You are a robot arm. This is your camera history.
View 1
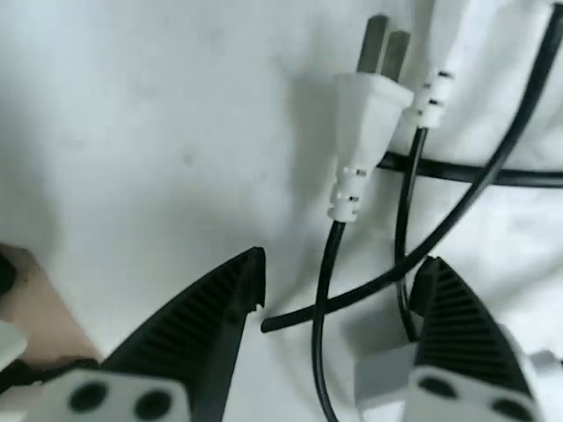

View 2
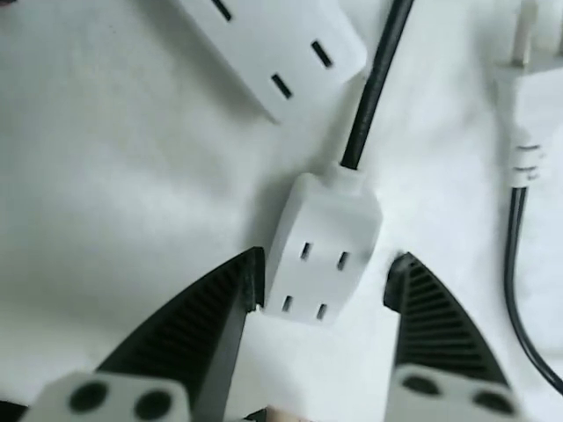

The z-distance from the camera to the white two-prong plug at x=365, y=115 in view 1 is 11.4 centimetres.
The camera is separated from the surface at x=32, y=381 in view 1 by 14.9 centimetres.
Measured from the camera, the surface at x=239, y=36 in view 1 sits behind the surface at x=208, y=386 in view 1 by 3.6 centimetres.
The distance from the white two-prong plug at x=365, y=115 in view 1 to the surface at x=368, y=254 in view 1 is 4.6 centimetres.
